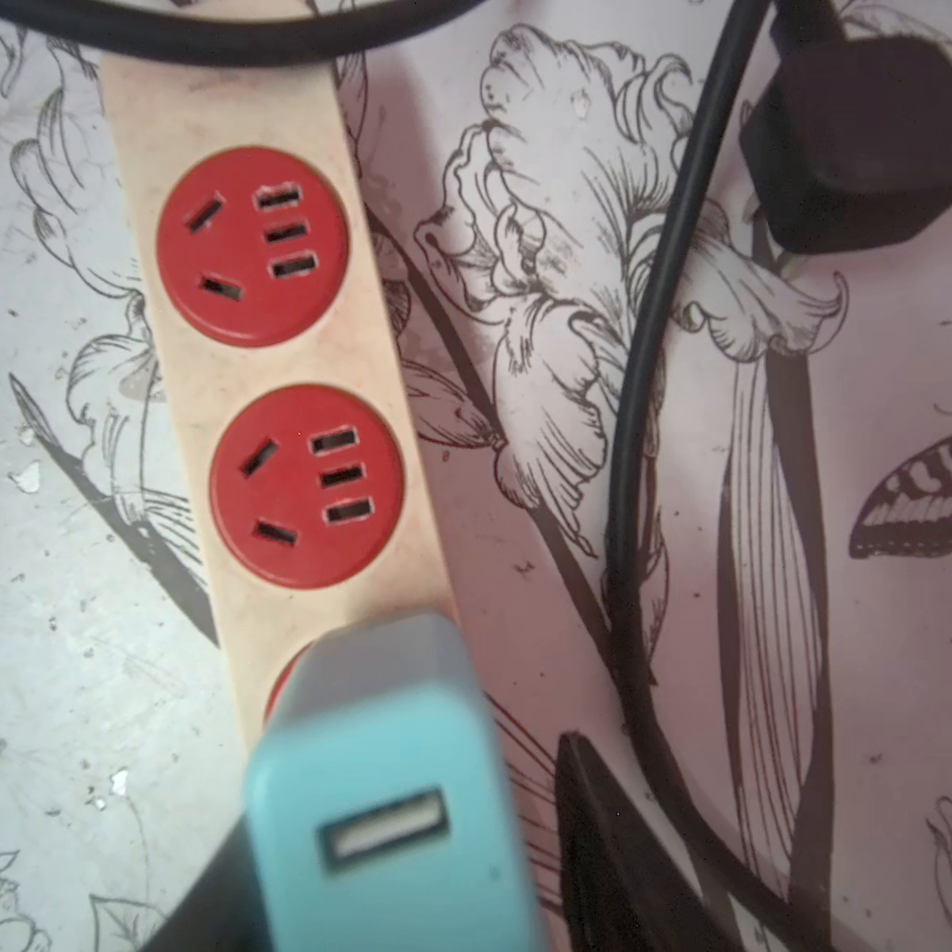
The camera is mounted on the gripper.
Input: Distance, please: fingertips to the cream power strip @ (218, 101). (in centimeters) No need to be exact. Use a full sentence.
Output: Right now, the cream power strip @ (218, 101) is 13 centimeters from the gripper tips.
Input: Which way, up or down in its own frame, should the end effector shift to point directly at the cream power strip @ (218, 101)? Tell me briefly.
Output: Move the gripper up.
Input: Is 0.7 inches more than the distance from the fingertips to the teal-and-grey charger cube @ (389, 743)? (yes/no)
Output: no
